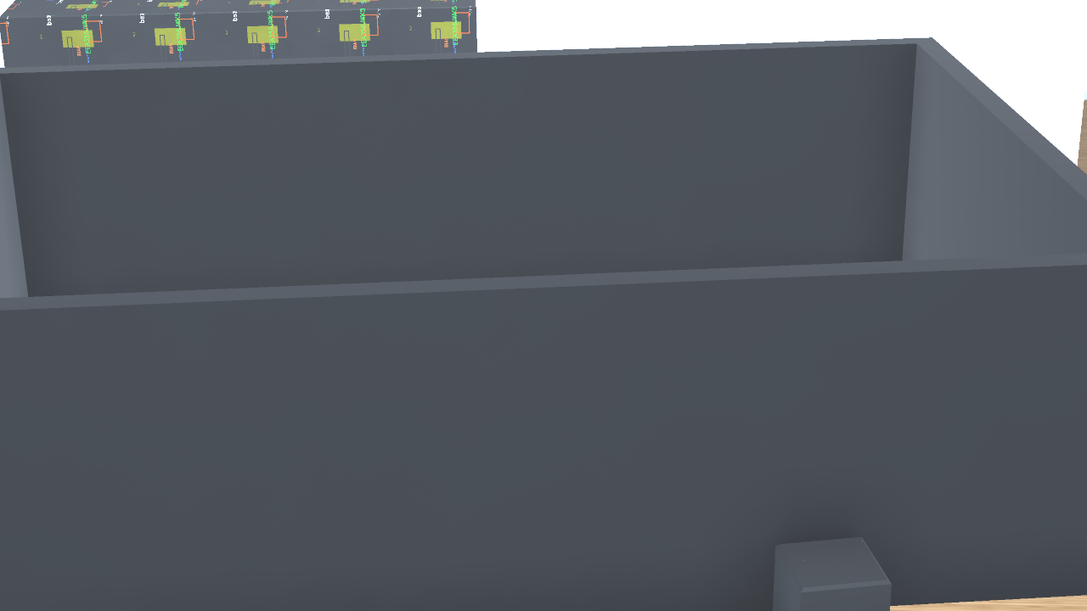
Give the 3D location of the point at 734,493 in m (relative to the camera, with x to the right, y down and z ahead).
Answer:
(0.087, 0.086, 0.841)

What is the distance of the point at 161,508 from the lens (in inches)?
32.26

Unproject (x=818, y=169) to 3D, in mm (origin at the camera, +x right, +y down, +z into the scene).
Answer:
(178, -89, 1196)

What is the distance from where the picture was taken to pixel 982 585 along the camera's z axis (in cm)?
87.1

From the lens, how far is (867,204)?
1.209 m

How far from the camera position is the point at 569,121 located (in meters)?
1.170

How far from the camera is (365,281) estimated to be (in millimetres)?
1200

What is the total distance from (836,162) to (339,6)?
13.33 inches

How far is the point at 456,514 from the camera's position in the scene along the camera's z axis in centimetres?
83.3

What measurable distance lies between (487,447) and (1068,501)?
0.274 metres

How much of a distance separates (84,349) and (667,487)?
0.265m

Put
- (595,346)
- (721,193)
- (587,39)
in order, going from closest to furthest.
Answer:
(595,346) → (721,193) → (587,39)

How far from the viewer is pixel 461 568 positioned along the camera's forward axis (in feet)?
2.768

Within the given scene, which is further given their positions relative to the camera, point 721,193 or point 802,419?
point 721,193

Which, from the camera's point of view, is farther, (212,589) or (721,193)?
(721,193)

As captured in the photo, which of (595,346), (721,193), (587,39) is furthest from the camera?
(587,39)

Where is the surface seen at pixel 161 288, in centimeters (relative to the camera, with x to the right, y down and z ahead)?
(-24.7, -1.1, 119.0)

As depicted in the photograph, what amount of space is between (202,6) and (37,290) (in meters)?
0.213

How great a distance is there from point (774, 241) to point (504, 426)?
0.440 m

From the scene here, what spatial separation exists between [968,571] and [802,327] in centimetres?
15.4

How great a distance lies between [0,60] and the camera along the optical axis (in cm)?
406.1

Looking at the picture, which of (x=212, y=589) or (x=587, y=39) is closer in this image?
(x=212, y=589)

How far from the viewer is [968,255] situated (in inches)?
42.56
